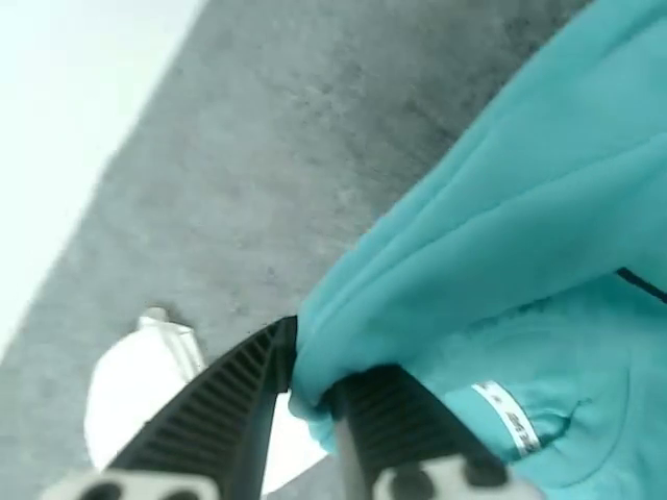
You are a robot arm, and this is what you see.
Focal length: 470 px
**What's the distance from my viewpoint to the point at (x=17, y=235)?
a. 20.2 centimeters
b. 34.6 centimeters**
b

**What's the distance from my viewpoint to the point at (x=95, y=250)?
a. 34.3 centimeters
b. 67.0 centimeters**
a

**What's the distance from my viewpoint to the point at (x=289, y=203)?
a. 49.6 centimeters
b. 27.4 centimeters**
b

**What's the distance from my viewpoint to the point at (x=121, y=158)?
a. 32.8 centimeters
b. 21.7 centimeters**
a

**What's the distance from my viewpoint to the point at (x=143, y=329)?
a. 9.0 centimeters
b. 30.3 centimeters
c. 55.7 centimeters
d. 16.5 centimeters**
b

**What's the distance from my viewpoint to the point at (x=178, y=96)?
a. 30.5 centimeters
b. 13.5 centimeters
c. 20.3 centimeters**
a

